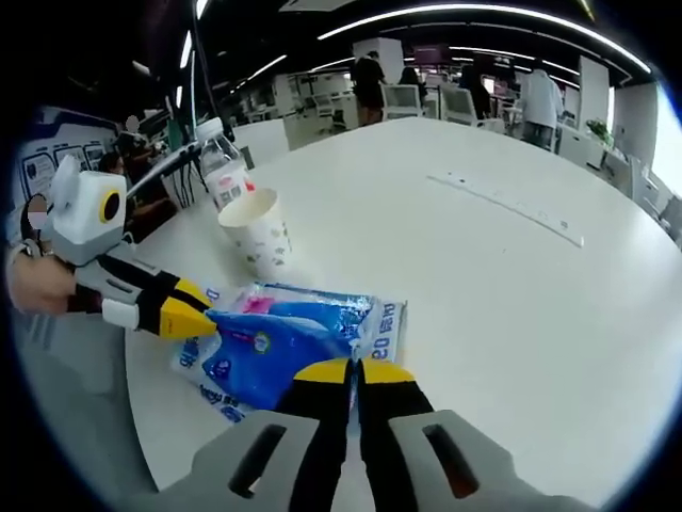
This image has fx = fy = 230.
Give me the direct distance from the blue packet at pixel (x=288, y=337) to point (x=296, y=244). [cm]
15.5
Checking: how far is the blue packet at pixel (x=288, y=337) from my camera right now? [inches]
5.4
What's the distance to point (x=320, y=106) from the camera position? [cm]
392.5
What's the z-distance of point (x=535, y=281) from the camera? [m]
0.179
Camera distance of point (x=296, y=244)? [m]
0.273
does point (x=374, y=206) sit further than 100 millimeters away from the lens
Yes.
